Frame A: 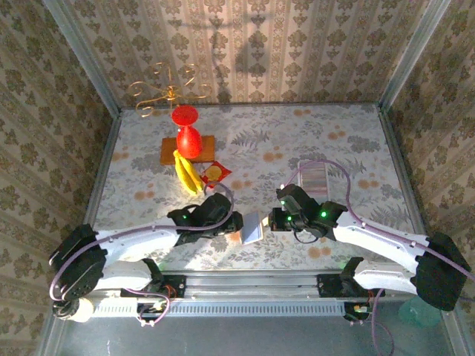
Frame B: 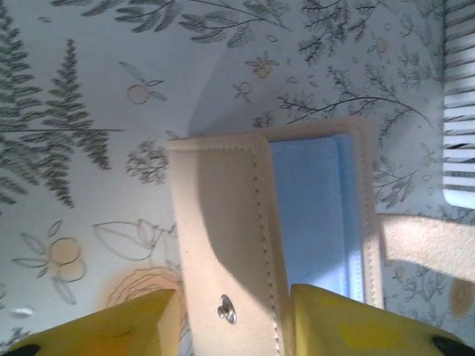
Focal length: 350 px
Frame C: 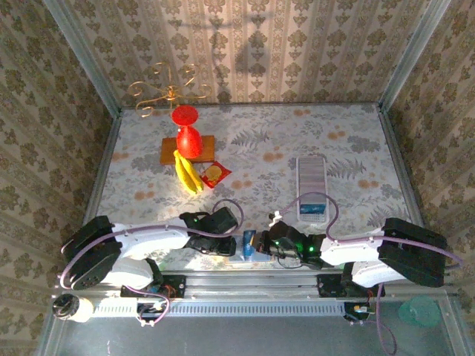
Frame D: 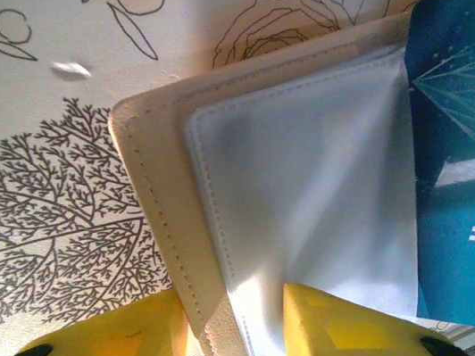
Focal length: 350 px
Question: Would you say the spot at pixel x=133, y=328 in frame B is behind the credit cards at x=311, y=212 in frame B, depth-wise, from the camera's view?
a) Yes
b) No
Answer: b)

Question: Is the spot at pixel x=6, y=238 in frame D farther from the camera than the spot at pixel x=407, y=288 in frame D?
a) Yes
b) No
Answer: b)

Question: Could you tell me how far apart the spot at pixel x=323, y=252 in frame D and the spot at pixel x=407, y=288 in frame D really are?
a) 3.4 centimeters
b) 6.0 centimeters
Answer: a)

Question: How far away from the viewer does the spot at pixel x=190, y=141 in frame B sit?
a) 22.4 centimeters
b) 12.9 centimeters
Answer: b)

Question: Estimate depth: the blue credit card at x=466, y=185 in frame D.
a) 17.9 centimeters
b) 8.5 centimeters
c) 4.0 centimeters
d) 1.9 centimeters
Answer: b)

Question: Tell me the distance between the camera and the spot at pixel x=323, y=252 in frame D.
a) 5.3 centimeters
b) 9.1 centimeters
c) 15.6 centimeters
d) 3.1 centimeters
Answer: b)

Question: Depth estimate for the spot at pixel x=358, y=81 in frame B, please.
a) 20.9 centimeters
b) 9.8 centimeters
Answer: a)

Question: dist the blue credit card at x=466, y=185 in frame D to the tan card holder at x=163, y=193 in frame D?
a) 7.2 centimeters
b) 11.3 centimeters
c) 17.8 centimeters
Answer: a)

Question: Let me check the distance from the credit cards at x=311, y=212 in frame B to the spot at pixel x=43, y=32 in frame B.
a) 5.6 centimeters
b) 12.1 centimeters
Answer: b)

